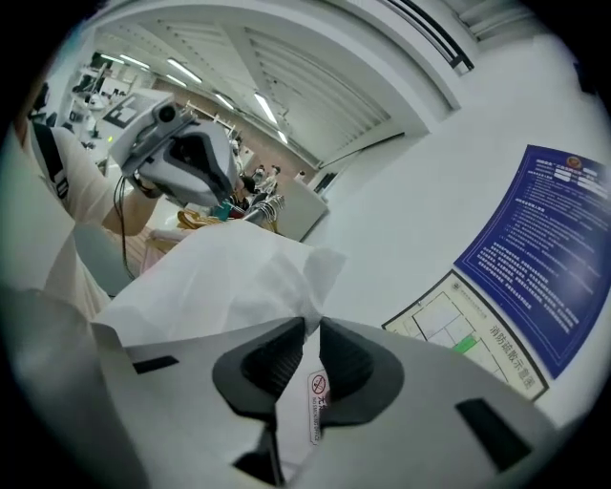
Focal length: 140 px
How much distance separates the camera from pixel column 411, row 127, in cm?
~64.3 cm
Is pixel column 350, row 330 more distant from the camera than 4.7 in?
nope
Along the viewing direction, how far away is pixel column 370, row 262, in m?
~0.480 m
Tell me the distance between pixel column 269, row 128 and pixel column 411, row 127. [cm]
~537.0 cm
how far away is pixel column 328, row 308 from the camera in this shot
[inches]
~20.3 in
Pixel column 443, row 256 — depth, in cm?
~26.7 cm
